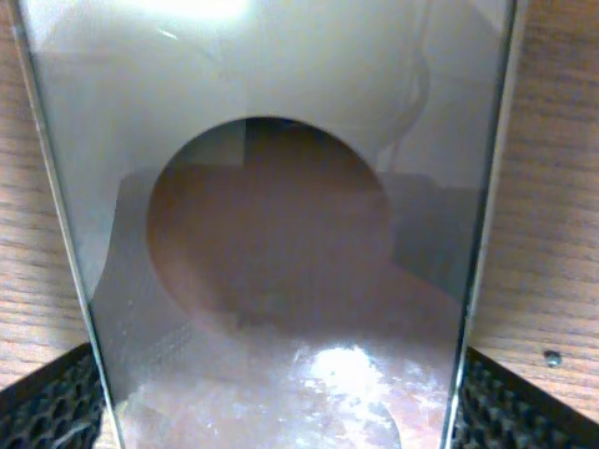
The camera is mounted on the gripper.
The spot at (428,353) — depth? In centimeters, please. 9.3 cm
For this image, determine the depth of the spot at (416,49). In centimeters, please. 7.0 cm
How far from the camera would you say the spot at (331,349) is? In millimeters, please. 92 mm
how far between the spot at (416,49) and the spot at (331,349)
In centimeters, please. 6.3 cm
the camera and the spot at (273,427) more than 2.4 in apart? yes
